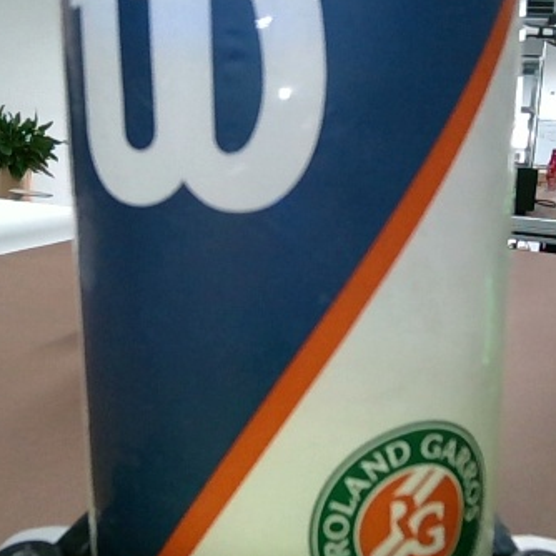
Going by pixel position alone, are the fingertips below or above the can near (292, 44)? Below.
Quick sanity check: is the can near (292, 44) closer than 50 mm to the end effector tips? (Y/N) N.
